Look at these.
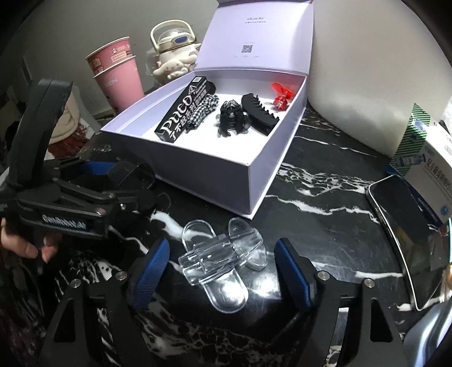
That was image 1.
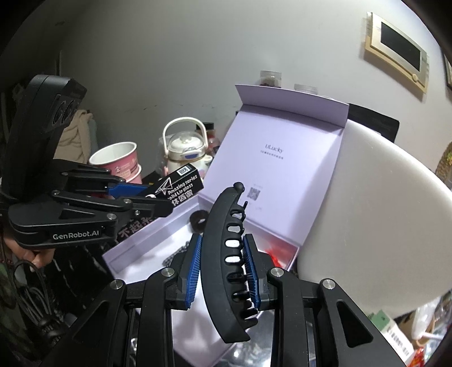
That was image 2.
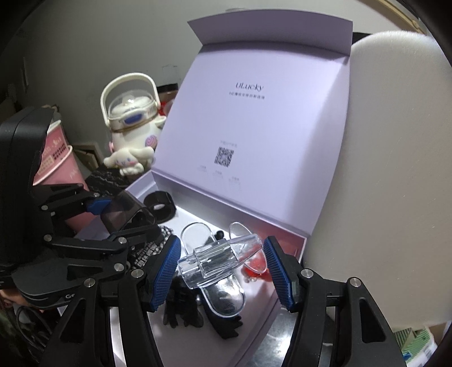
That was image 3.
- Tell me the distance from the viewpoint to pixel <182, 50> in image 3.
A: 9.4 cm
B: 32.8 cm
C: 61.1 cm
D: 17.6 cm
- B: 32.8 cm
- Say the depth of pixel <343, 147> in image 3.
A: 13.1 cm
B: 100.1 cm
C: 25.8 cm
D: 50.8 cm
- A: 13.1 cm
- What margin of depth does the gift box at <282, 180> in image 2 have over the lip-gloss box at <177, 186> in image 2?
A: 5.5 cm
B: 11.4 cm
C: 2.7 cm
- B: 11.4 cm
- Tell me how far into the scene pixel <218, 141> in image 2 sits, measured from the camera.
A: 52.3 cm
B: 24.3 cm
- A: 52.3 cm
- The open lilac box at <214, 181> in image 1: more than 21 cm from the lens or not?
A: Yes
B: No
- B: No
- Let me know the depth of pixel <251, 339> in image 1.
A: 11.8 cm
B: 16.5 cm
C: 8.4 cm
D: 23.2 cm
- C: 8.4 cm
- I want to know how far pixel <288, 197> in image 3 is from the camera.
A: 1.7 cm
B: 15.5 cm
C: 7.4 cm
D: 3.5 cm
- B: 15.5 cm
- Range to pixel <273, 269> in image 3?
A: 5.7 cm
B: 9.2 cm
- B: 9.2 cm
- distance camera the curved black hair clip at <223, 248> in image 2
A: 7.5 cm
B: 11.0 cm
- B: 11.0 cm
